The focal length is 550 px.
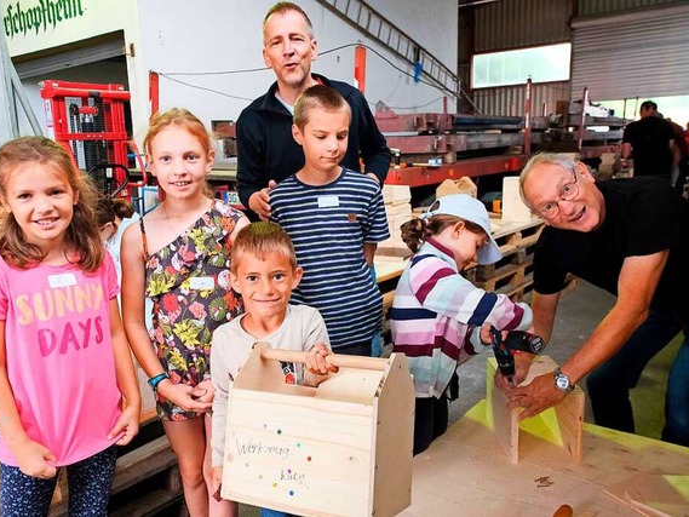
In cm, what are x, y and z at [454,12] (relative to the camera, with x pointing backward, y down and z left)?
(-1258, -563, -252)

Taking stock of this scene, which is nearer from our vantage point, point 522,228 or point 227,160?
point 522,228

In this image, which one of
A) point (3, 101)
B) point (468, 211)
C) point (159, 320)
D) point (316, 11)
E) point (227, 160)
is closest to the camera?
point (159, 320)

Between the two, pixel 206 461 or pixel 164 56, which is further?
pixel 164 56

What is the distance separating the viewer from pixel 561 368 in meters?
1.79

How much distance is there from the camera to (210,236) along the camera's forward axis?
1700 mm

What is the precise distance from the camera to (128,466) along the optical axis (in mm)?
2127

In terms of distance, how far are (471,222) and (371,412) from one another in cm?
115

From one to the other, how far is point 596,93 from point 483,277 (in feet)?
43.3

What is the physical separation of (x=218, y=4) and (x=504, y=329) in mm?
6856

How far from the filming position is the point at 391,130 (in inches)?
215

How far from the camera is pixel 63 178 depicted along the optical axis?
4.87 feet

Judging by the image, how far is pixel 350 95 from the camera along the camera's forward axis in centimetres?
224

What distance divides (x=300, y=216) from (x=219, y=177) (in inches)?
149

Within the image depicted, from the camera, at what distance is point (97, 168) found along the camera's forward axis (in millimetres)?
5090

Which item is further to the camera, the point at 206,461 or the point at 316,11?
the point at 316,11

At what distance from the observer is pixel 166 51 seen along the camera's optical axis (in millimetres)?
6788

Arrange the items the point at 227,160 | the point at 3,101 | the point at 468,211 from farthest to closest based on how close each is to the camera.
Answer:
the point at 227,160
the point at 3,101
the point at 468,211

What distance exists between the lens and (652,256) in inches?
68.7

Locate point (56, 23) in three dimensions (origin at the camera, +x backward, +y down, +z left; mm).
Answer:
(-7709, -3363, 4127)

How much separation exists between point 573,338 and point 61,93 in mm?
5255

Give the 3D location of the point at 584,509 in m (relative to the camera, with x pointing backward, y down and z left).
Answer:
(-1.53, 0.70, -0.66)

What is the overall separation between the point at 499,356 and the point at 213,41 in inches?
265
